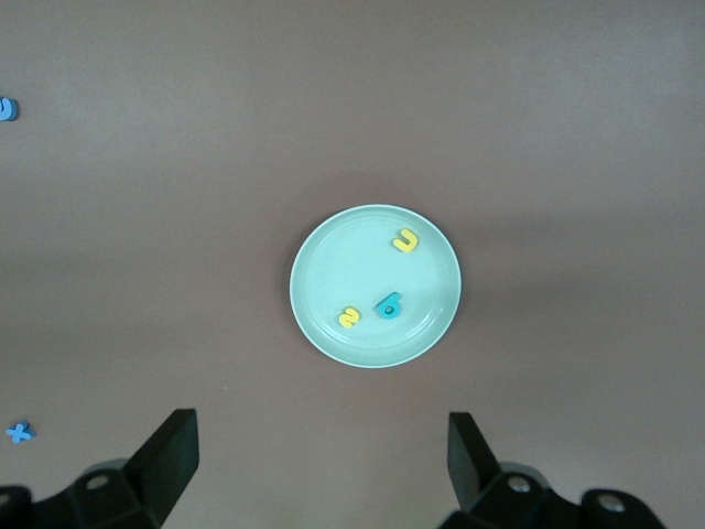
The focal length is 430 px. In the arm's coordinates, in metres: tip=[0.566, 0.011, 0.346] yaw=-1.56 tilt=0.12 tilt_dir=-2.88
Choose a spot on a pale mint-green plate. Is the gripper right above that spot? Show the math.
Pale mint-green plate: pixel (348, 265)
Going straight down, the gripper lands at: (333, 249)
Error right in the picture ≈ 0.017 m
Error up in the picture ≈ -0.019 m
Picture right, in the arm's axes = (cos(yaw), sin(yaw)) = (cos(-1.56), sin(-1.56)) = (0.011, -1.000)
Picture up, in the arm's axes = (-sin(yaw), cos(yaw)) = (1.000, 0.011)
Move = error right * picture right + error up * picture up = 0.017 * (0.011, -1.000) + (-0.019) * (1.000, 0.011) = (-0.019, -0.017) m
Target = tip + move = (0.566, 0.011) + (-0.019, -0.017) = (0.547, -0.006) m
Length of the move = sqrt((-0.019)^2 + (-0.017)^2) = 0.025 m
Lined up (within 0.02 m)? 0.025 >= 0.02, so no
